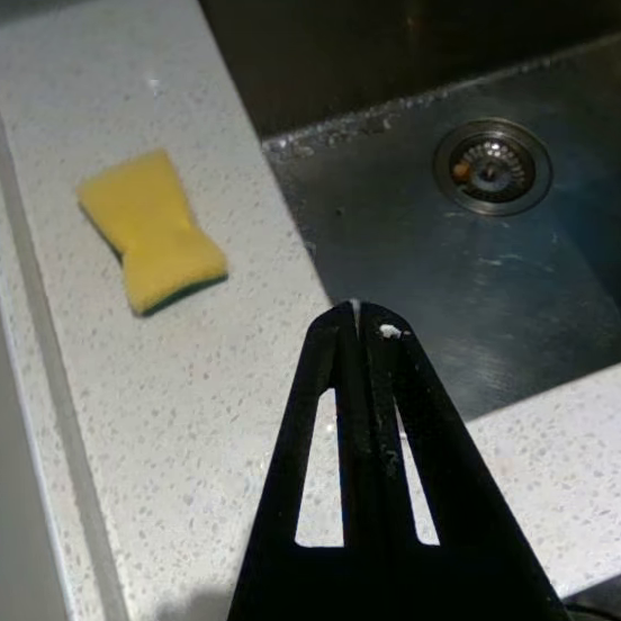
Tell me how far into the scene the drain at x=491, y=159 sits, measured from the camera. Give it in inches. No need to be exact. Around 29 in.
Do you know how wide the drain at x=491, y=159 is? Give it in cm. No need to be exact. Around 12 cm.
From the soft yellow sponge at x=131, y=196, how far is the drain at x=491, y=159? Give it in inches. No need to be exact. Around 18 in.
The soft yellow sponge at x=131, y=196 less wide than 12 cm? Yep.
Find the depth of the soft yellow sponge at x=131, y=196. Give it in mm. Around 416 mm.
